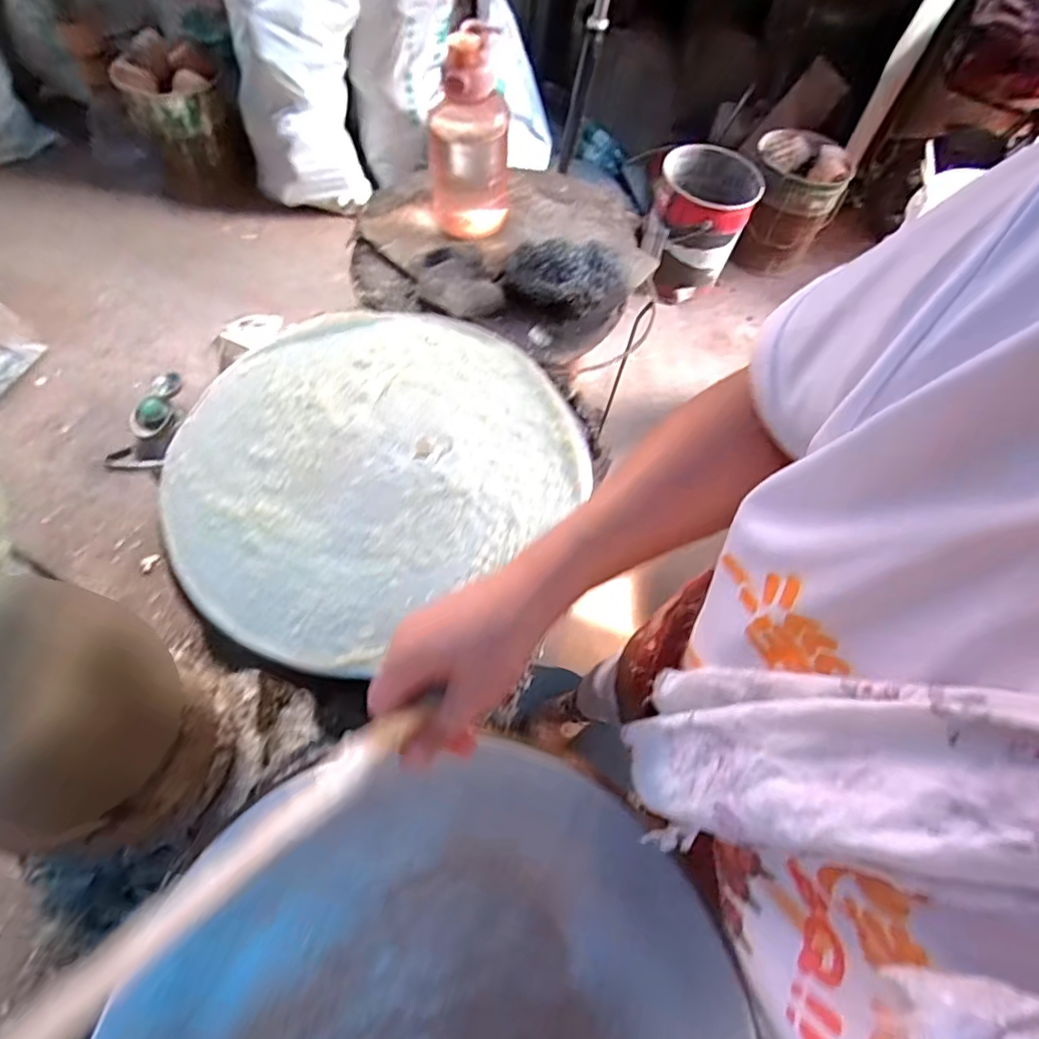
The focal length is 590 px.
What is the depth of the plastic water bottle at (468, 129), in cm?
79.5
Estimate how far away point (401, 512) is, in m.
0.534
